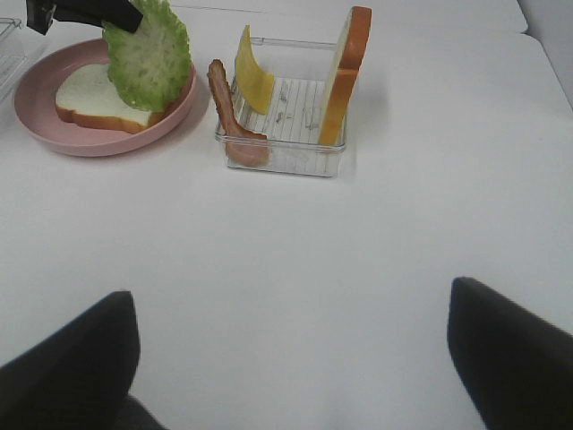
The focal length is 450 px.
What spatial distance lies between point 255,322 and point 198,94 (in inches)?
12.39

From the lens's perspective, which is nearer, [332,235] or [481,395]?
[481,395]

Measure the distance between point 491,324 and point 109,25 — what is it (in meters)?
0.464

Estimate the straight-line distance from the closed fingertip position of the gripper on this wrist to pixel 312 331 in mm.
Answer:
261

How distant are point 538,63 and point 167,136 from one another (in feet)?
1.649

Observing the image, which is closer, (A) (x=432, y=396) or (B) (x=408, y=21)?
(A) (x=432, y=396)

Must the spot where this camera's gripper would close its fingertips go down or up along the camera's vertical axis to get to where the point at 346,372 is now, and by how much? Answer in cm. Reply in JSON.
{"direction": "down", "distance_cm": 10.3}

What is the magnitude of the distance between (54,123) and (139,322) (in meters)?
0.278

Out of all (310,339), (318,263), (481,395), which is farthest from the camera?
(318,263)

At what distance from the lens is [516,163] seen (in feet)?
1.622

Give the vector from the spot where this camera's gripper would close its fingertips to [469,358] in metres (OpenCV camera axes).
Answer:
(0.044, 0.007, -0.011)

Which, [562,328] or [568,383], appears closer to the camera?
[568,383]

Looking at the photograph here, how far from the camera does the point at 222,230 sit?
432 mm

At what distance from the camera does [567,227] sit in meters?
0.439

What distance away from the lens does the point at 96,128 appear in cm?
51.0

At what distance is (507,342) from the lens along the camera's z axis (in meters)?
0.093

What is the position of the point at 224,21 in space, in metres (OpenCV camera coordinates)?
(-0.094, -0.266, 0.676)

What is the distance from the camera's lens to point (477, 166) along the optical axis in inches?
19.36

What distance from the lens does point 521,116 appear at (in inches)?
21.45

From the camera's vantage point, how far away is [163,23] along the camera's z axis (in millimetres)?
481

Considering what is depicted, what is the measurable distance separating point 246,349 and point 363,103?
13.27 inches

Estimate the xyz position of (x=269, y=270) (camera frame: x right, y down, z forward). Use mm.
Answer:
(-16, 65, 405)

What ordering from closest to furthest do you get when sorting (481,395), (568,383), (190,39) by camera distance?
(568,383) < (481,395) < (190,39)

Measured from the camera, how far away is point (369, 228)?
1.431ft

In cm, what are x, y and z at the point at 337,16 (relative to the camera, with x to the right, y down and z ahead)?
(7.8, -27.9, 69.0)

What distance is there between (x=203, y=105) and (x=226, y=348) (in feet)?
1.010

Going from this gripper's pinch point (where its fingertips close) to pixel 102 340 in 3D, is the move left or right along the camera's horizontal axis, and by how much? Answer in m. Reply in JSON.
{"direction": "left", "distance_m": 0.040}
